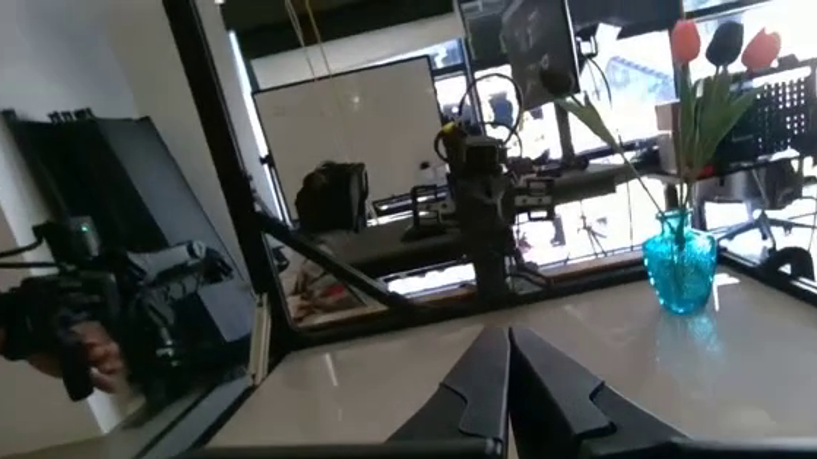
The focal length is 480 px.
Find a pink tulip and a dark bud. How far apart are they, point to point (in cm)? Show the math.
Pink tulip: at (760, 53), depth ≈ 51.7 cm
Dark bud: at (725, 48), depth ≈ 51.8 cm
Gap in the image plane ≈ 3.8 cm
Depth gap = 51.8 - 51.7 = 0.1 cm
Distance = √(gap in the image plane² + depth gap²) = √(3.8² + 0.1²) = 3.8 cm
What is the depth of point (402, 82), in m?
3.070
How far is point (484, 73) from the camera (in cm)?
347.1
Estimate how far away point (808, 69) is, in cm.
203.3
